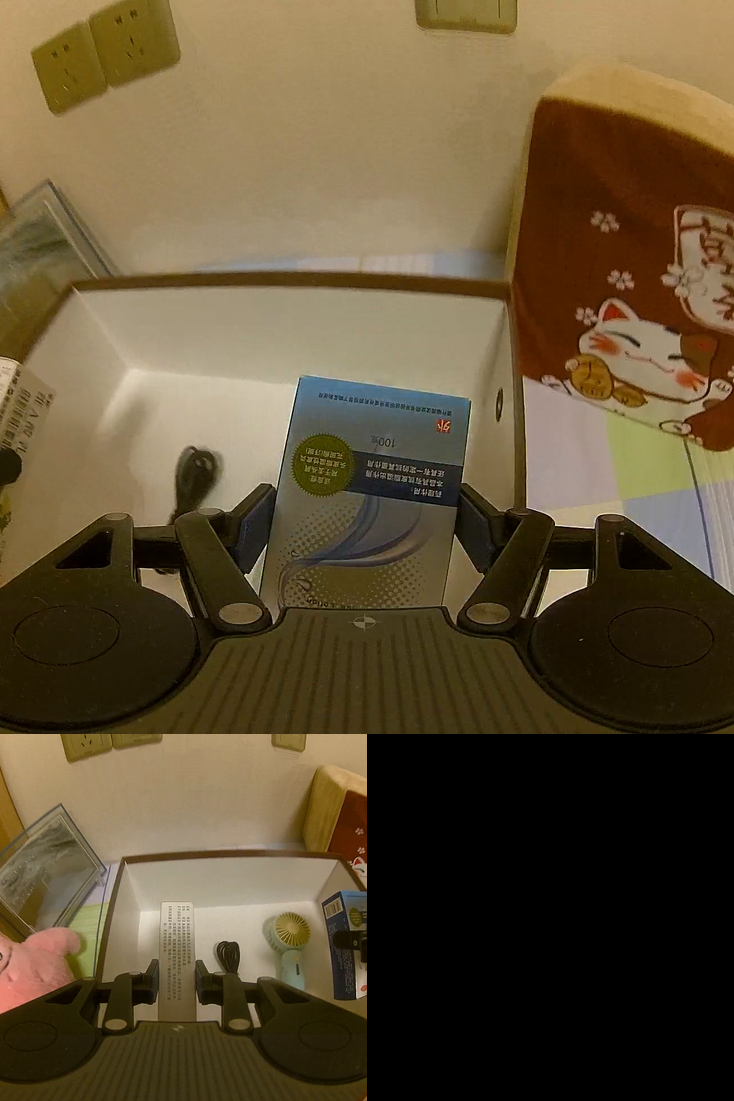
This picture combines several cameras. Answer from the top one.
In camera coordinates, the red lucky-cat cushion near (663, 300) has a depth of 8 inches.
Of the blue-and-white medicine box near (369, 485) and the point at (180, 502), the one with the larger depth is the point at (180, 502).
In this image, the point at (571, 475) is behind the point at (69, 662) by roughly 9 inches.
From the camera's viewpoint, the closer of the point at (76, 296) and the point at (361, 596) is the point at (361, 596).
